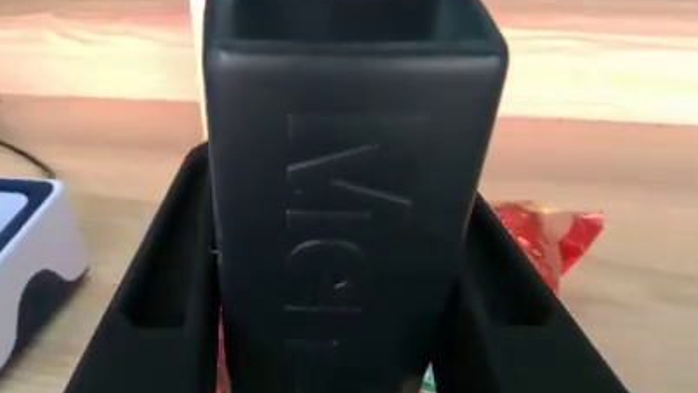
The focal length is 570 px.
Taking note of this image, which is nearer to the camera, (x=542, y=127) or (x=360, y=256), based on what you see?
(x=360, y=256)

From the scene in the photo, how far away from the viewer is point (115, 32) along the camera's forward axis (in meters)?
0.600

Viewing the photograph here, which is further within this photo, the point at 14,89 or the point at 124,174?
the point at 14,89

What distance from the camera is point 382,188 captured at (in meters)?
0.074

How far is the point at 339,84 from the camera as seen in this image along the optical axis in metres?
0.064

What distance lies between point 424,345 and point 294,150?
4.4 centimetres

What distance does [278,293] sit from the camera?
8.4cm

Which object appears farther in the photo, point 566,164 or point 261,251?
point 566,164

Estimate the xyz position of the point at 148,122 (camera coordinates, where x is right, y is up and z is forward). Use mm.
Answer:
(-211, 78, 571)

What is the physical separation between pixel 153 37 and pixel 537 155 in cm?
40.8

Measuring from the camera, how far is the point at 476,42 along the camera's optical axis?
6.5 centimetres

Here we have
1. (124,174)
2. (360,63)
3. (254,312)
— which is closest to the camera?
(360,63)

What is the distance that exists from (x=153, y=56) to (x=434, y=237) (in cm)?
59.7

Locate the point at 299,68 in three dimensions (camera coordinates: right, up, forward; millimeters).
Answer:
(-6, 14, 62)

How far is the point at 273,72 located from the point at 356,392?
0.201 ft

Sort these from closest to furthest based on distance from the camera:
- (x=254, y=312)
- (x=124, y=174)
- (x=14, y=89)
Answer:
(x=254, y=312)
(x=124, y=174)
(x=14, y=89)

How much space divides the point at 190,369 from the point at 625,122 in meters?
0.550

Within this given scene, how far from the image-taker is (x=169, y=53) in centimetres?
60.1

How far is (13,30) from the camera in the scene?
619 mm

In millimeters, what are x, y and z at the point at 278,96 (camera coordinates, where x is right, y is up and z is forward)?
(-8, 11, 64)

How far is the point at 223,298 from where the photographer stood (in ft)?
0.285

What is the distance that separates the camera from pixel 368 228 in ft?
0.255

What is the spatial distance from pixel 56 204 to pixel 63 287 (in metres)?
0.051
